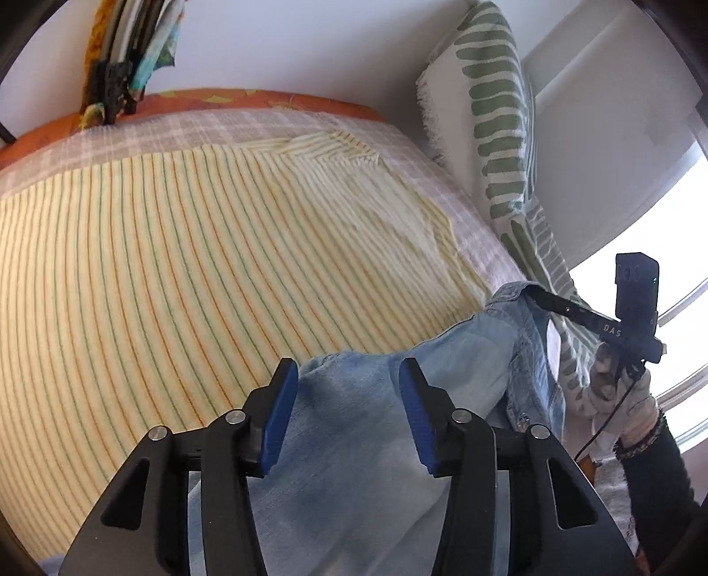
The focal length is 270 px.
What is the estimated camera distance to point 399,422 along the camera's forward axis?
0.152 m

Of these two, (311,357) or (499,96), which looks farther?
(499,96)

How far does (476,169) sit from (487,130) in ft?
0.310

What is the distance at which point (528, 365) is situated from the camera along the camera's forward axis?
0.213 meters

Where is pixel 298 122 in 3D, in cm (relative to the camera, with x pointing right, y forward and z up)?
(-7.2, 31.9, 23.3)

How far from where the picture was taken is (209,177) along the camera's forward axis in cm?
19.4

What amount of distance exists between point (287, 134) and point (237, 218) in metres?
0.167

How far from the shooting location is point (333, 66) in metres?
0.374

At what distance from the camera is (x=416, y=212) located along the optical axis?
1.073 feet

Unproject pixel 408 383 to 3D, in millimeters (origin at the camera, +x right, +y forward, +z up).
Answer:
(23, 103, -36)

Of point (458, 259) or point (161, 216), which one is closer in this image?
point (161, 216)

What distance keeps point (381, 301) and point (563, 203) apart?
1246mm

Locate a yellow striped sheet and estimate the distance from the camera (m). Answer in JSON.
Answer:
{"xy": [177, 275], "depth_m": 0.147}

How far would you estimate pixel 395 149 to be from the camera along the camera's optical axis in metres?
0.428

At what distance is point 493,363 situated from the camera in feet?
0.632

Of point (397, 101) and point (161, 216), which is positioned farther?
point (397, 101)

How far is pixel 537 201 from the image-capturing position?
31.85 inches

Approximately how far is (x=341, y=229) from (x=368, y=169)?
0.437ft
